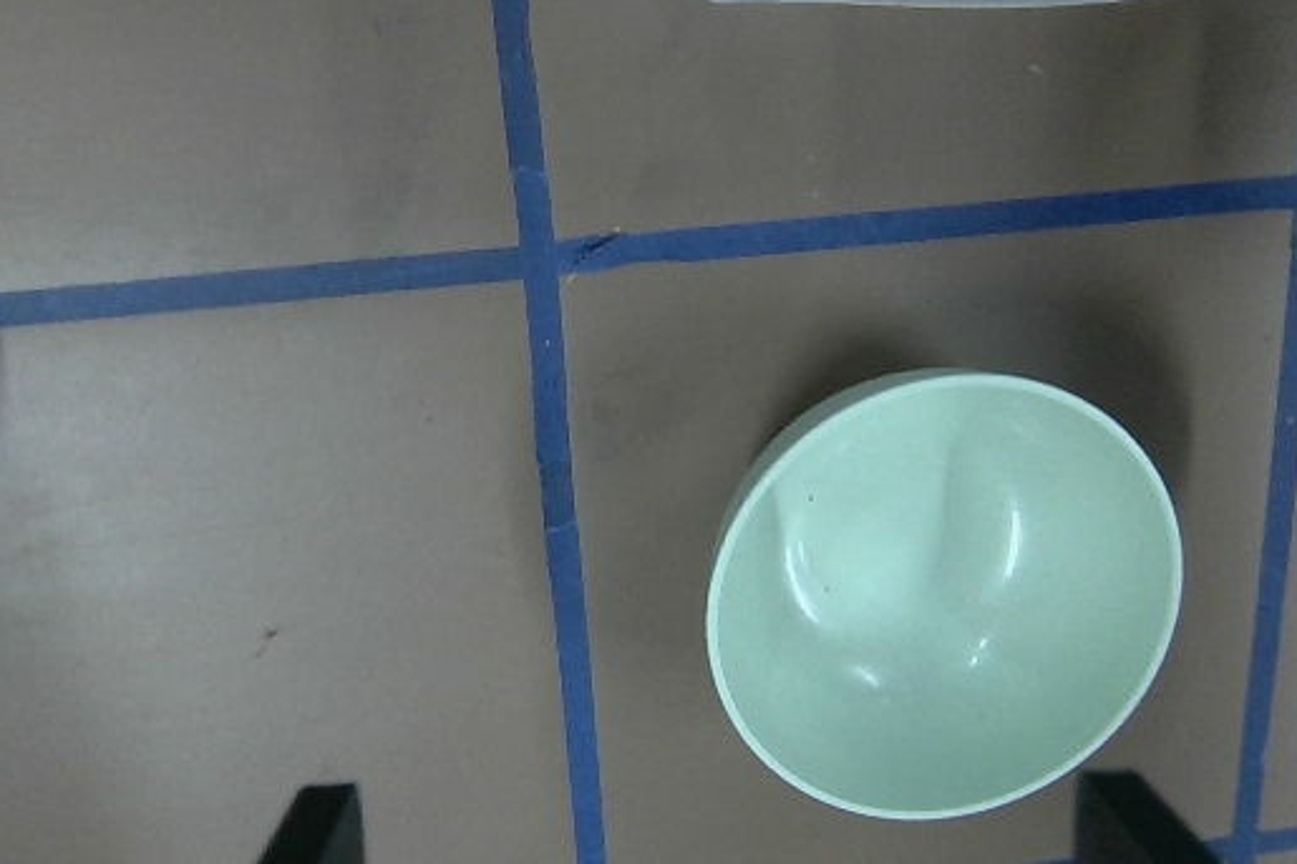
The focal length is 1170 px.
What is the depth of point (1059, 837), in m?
0.42
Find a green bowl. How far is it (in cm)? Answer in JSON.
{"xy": [948, 580], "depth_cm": 37.3}
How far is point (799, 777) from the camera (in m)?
0.33
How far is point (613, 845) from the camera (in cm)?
40.0
